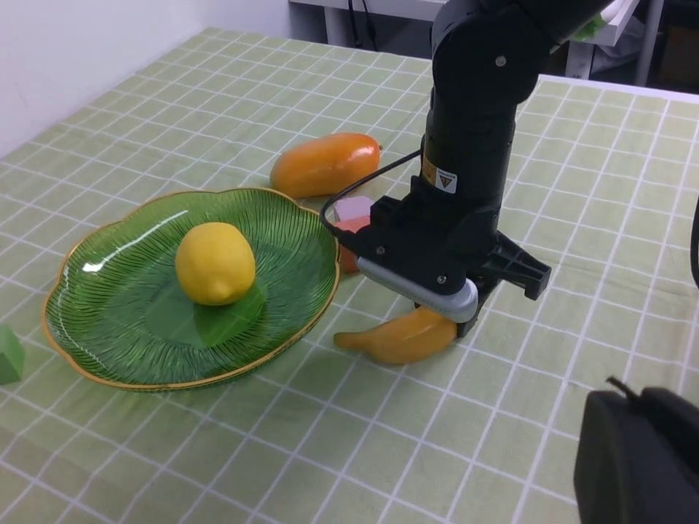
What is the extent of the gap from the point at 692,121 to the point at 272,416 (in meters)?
0.631

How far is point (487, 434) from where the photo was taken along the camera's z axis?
480 mm

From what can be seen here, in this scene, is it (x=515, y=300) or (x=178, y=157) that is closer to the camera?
(x=515, y=300)

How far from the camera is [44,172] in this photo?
2.568 ft

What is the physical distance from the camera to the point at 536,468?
0.456m

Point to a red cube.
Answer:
(348, 256)

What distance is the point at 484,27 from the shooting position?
35.0cm

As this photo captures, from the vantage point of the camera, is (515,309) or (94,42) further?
(94,42)

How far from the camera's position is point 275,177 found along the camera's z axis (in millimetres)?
679

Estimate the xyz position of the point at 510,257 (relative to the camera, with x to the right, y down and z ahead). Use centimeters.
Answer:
(11.1, -0.3, 44.9)

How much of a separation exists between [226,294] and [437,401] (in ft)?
0.639

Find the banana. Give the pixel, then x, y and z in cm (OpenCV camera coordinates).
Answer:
(400, 338), at (3.9, 5.8, 49.7)

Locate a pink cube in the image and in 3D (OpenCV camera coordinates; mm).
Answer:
(352, 208), at (3, -52, 641)

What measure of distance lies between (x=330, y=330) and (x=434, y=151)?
216 mm

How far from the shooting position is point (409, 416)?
49.7 cm

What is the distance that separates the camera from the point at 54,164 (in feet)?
2.607

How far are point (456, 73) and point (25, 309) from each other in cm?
45.4

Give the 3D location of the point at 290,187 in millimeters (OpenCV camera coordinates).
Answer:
(-60, -76, 673)

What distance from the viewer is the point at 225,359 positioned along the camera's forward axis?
21.17 inches

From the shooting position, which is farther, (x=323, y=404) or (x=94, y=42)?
(x=94, y=42)
